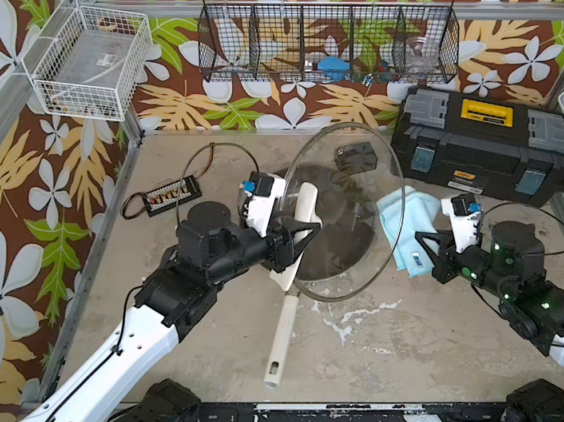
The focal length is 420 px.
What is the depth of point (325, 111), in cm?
122.1
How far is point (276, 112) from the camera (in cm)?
121.9
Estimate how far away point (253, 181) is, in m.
0.615
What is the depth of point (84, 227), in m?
1.013
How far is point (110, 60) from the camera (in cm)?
87.4
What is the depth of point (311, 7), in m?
0.935
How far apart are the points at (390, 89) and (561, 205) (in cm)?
55.9
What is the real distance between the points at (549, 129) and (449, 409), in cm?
66.1
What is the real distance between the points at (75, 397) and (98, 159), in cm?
75.4
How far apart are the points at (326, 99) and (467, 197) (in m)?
0.602
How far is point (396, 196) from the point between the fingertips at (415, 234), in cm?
7.8
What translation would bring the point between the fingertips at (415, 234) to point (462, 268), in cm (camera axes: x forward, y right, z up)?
-10.0, 5.2, -4.1
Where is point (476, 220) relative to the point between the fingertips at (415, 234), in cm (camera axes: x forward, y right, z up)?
-10.8, 7.1, 3.8
